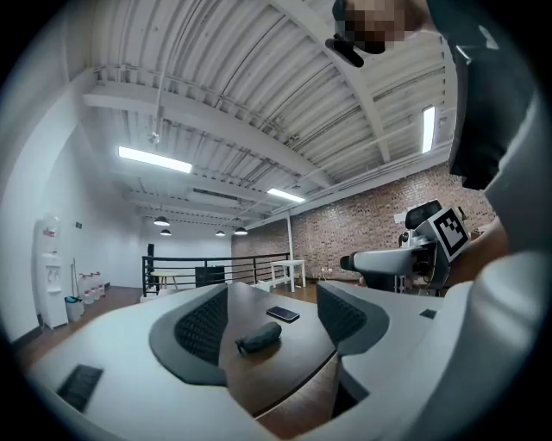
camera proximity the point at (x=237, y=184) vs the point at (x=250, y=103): The point at (x=250, y=103)
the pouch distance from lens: 0.30 m
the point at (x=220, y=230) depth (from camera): 6.15 m
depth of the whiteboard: Not found
